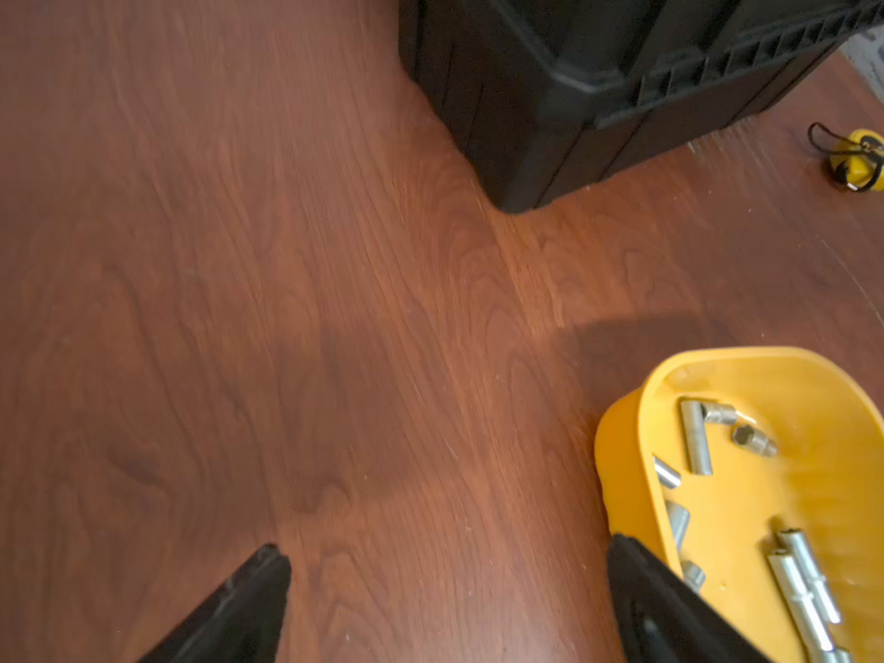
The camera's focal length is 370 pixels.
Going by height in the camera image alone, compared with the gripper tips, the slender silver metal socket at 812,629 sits lower.
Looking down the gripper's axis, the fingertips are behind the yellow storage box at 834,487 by 4.4 inches.
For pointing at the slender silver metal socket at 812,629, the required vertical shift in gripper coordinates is down.
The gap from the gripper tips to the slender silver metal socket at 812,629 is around 10.8 inches.
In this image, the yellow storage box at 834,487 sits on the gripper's right.
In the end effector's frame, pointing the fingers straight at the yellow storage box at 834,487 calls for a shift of 9.8 inches to the right and 4.1 inches down.
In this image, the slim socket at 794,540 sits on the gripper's right.
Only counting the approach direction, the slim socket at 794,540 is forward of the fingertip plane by 3.7 inches.
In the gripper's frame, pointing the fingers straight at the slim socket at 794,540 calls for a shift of 8.6 inches to the right and 5.0 inches down.
